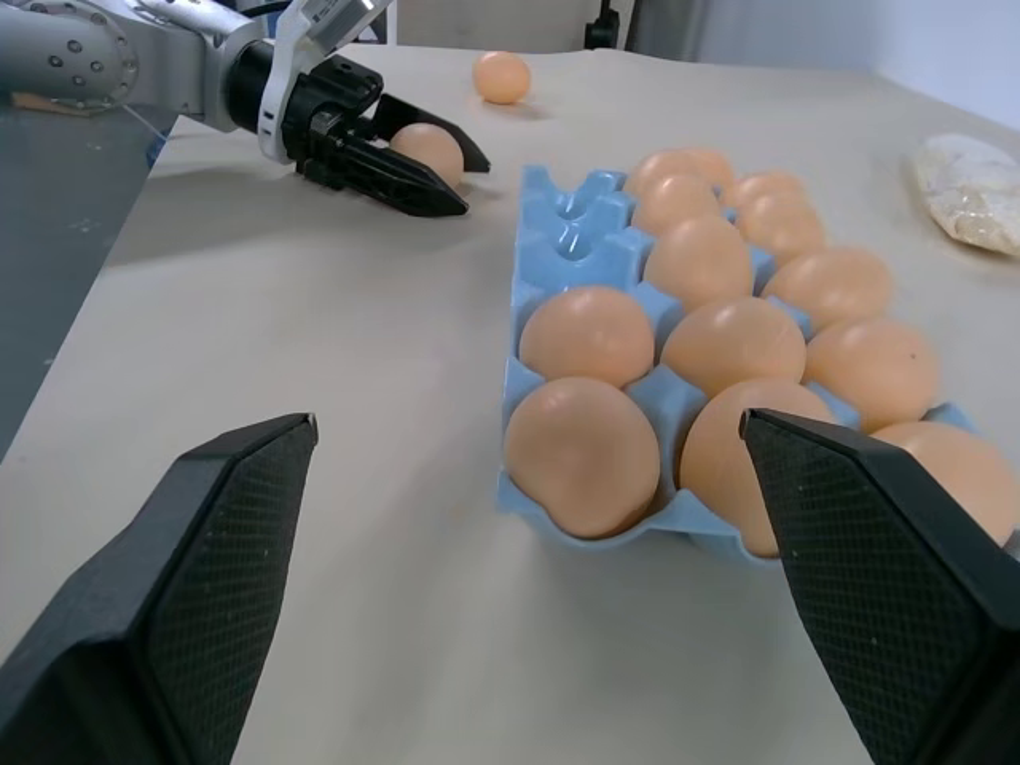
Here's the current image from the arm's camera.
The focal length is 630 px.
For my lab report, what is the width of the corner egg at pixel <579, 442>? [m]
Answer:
0.042
